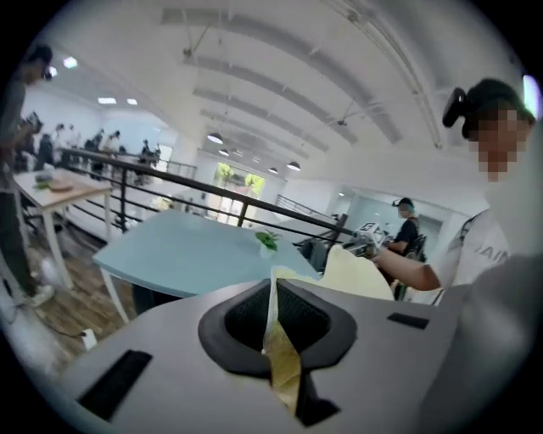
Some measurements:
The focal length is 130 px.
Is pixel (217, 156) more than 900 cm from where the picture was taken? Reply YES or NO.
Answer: NO
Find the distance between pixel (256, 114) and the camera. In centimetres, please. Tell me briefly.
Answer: The distance from the camera to pixel (256, 114) is 388.9 cm.
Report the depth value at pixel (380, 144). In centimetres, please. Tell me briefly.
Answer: Relative to the camera, pixel (380, 144) sits at a depth of 282.6 cm.
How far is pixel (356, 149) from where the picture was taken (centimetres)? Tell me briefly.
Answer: From where the picture was taken, pixel (356, 149) is about 378.1 cm away.
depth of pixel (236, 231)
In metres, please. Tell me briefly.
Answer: The camera is separated from pixel (236, 231) by 1.078 m.
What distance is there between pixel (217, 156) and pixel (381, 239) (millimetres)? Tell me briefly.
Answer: A straight line from pixel (217, 156) to pixel (381, 239) would be 7540 mm long.
